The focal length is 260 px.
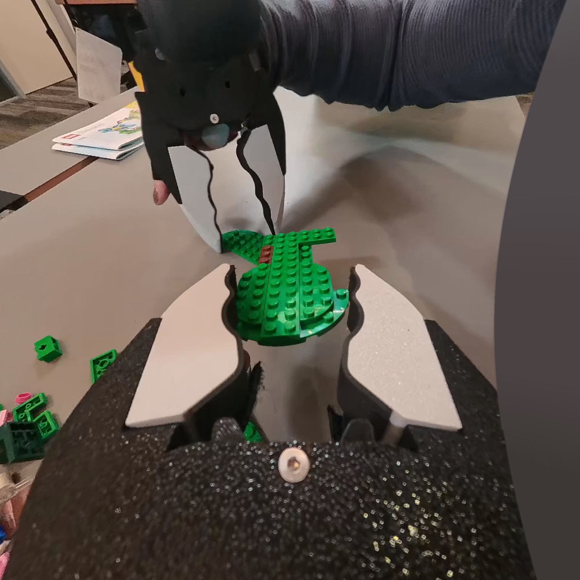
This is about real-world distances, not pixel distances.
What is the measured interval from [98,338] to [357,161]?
1.124 ft

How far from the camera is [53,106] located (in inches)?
102.85

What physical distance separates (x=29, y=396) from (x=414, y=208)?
13.97 inches

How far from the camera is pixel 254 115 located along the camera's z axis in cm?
19.2

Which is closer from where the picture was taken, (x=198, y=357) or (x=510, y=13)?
(x=198, y=357)

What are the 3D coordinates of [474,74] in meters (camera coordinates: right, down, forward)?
(0.173, -0.201, 0.238)

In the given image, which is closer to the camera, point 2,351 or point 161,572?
point 161,572

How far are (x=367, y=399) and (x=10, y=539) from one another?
0.192 metres

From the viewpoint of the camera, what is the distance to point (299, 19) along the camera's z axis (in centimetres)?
22.3

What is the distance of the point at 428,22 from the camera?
0.233 m

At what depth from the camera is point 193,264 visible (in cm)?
24.0

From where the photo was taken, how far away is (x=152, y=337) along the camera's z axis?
0.272 ft

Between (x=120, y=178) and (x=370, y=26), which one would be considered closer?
(x=370, y=26)

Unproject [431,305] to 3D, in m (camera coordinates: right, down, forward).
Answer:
(0.110, 0.012, 0.202)

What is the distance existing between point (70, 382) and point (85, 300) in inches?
2.82

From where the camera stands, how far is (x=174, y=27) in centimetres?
9.2

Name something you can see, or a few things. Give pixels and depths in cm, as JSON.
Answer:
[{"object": "grey table", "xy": [82, 260], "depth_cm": 24.9}]

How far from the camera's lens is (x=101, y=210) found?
0.296 metres
